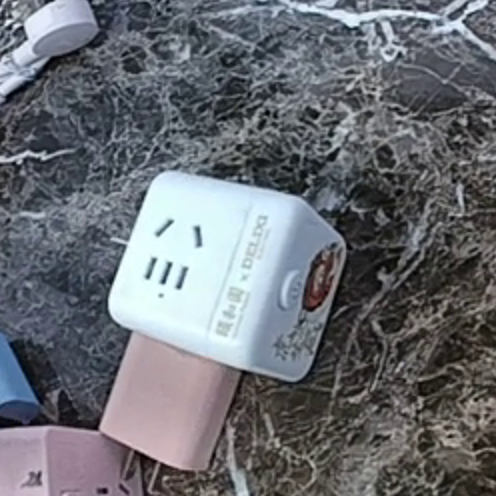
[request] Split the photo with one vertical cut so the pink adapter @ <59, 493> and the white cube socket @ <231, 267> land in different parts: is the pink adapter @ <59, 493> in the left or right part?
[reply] left
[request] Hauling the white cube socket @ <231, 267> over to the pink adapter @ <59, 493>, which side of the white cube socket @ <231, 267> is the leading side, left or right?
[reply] left
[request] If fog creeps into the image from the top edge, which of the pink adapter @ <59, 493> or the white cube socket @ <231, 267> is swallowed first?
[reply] the white cube socket
